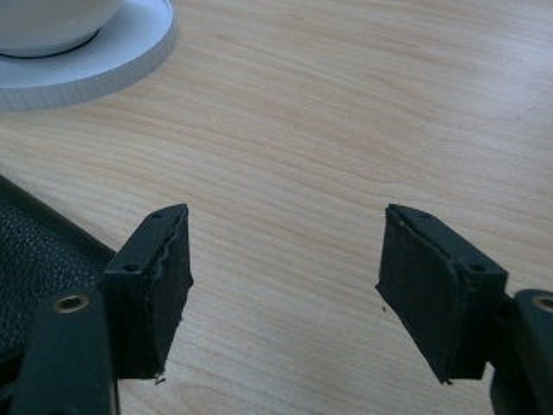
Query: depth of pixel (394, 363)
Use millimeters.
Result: 140 mm
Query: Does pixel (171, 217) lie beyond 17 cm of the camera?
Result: no
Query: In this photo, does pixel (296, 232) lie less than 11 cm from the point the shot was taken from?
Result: no
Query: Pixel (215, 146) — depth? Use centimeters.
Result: 20.3 cm
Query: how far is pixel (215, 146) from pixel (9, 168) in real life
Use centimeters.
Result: 10.4 cm
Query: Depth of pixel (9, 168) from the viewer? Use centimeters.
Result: 18.0 cm
